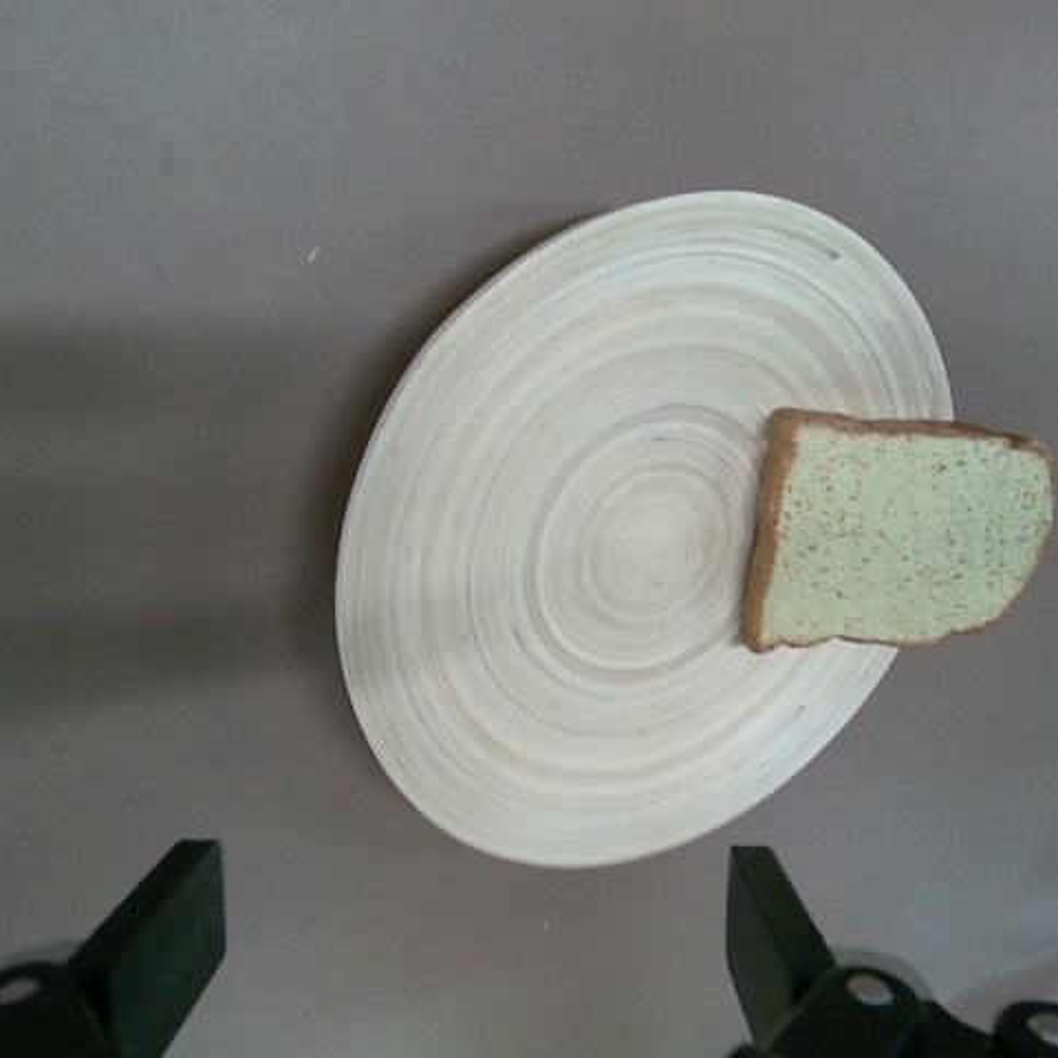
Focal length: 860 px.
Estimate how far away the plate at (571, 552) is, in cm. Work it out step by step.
Physical size: about 29.5 cm
Edges: (551, 865), (713, 192)
Size in pixels = sqrt((713 - 551)^2 + (865 - 192)^2) = 692 px
Depth = focal length * physical size / size in pixels = 860 * 29.5 / 692 = 36.7 cm
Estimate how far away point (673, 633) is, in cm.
41.2
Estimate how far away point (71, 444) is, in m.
0.284
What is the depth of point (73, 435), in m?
0.283
